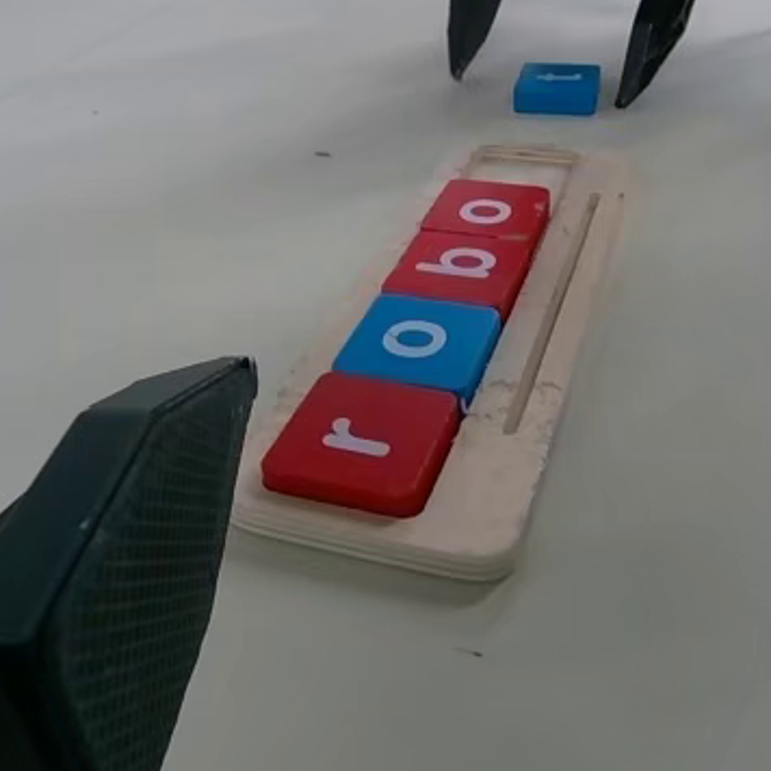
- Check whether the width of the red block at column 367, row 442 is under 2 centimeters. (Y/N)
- N
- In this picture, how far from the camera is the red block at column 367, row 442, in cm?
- 18.0 centimeters
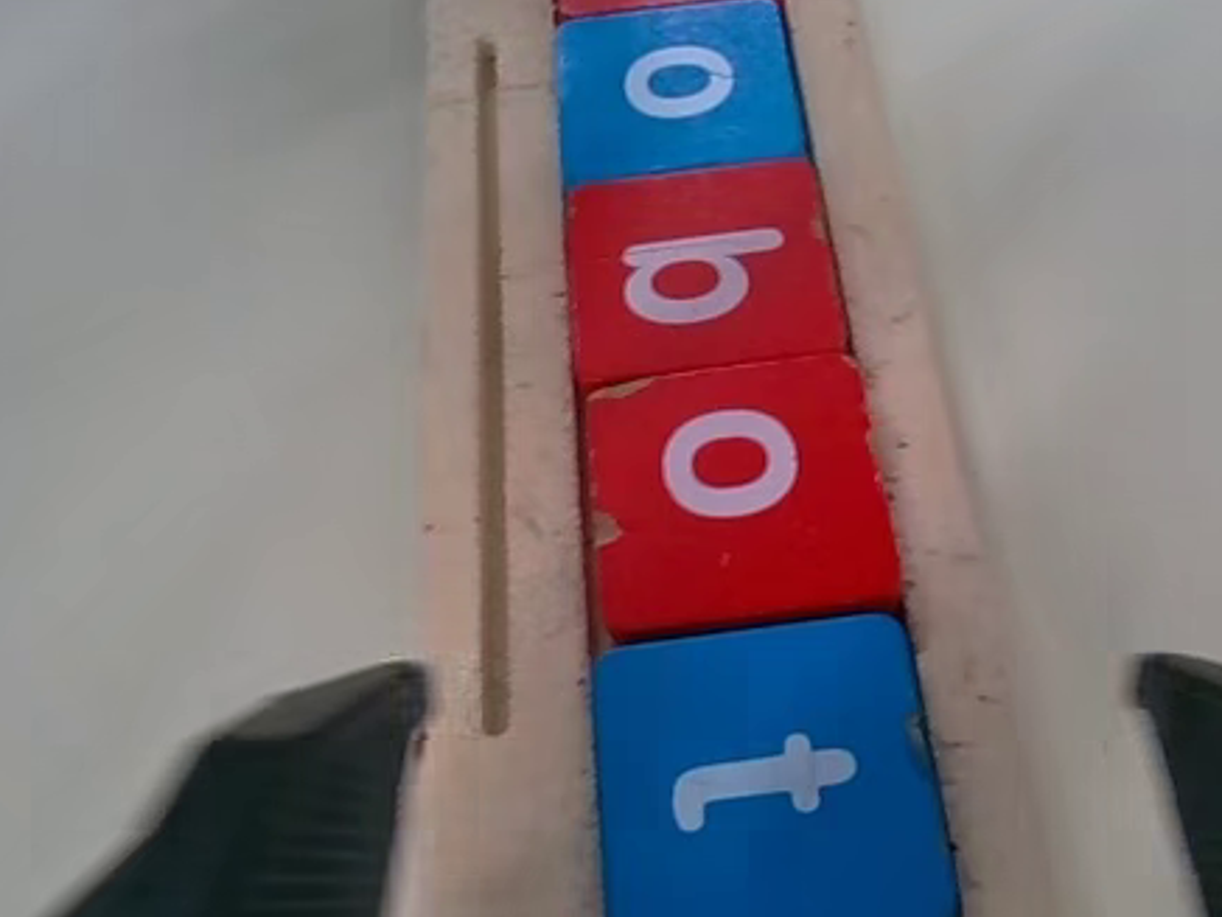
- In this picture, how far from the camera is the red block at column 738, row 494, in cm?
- 11.7 centimeters
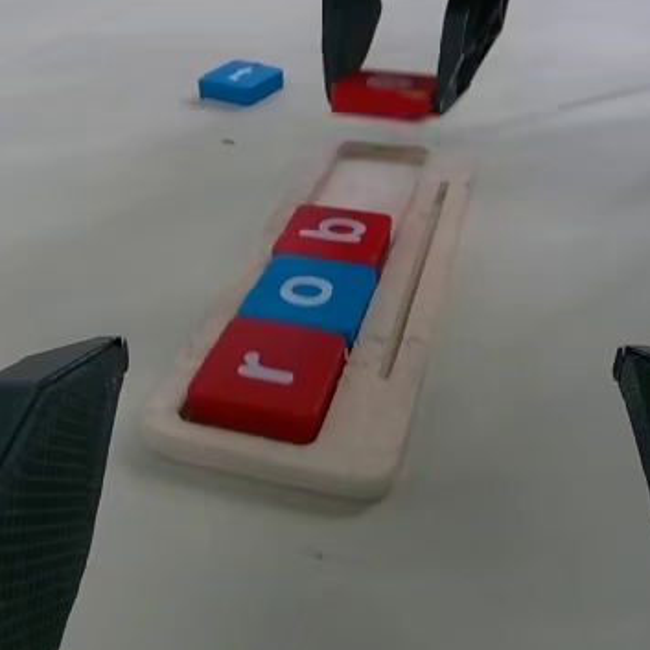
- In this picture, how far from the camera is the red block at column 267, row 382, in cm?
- 17.6 centimeters
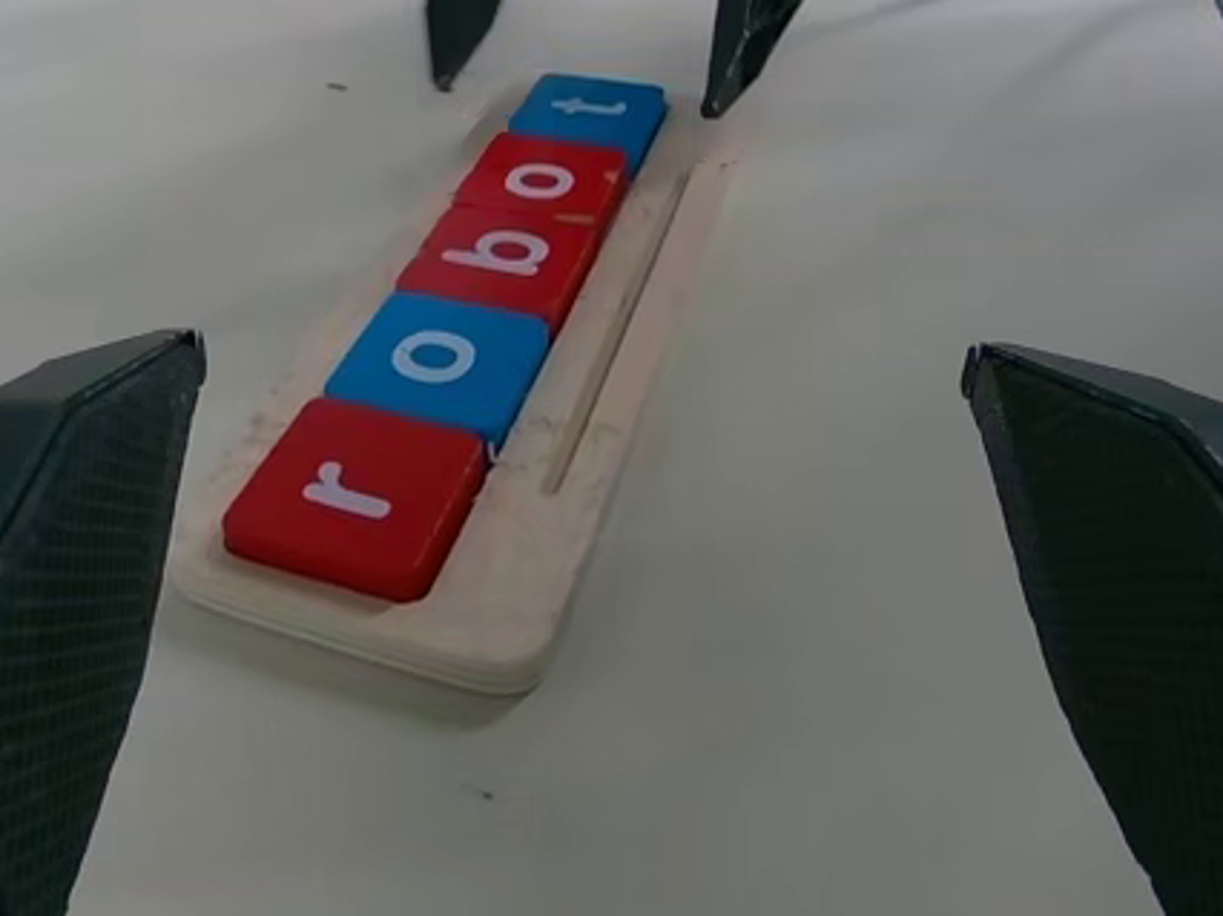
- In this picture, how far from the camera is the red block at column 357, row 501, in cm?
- 17.3 centimeters
